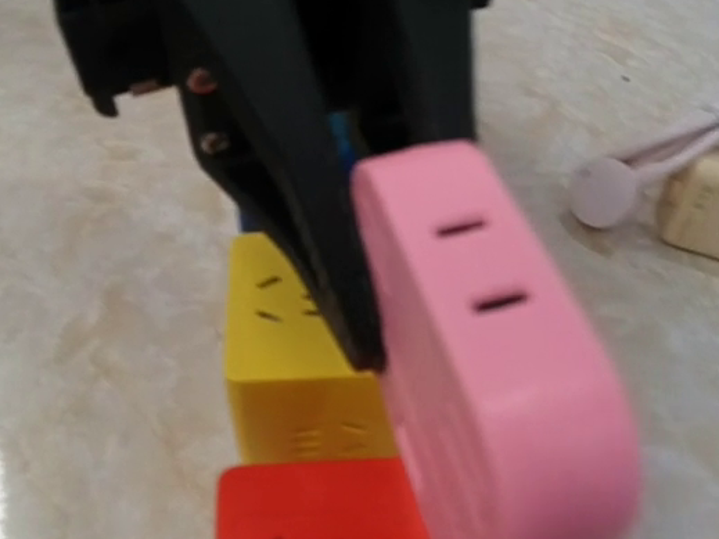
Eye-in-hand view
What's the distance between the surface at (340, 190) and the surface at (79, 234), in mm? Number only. 271
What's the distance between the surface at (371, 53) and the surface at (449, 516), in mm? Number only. 94
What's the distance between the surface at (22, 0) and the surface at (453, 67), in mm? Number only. 539
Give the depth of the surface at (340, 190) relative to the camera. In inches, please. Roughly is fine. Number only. 4
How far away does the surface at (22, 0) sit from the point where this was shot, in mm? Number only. 527
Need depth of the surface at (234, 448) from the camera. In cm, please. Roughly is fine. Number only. 27
